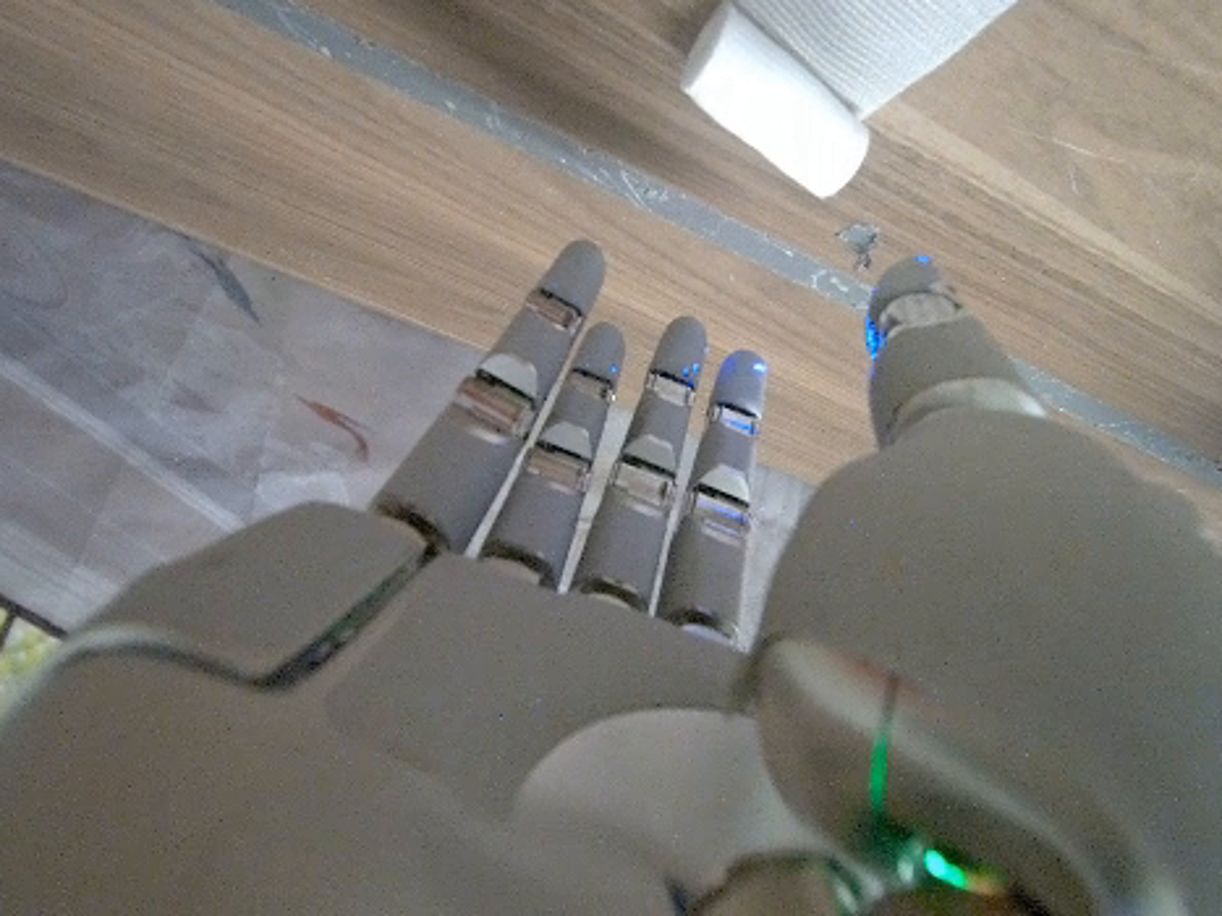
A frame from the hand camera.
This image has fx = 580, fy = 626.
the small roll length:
0.054 meters
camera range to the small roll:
0.158 meters
